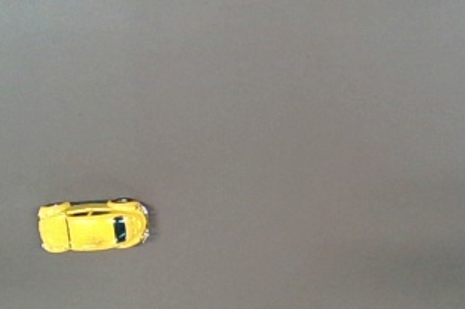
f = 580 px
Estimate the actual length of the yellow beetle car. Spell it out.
One hundred four millimetres.
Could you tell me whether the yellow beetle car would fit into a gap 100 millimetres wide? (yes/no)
Yes.
